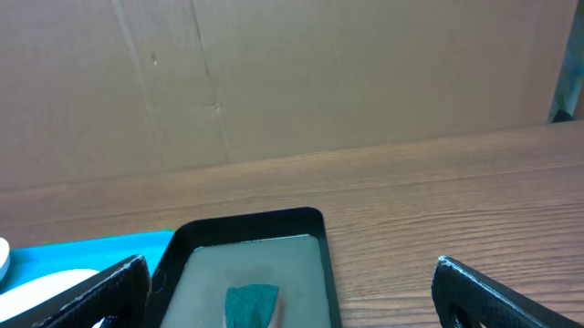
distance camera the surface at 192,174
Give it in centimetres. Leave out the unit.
62.1
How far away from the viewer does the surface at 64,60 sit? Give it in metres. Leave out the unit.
0.575
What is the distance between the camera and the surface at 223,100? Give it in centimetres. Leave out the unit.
60.0
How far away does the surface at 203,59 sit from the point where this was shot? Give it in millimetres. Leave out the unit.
569
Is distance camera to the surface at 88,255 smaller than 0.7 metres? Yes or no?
Yes
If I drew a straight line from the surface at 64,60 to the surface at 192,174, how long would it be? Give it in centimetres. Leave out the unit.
33.1
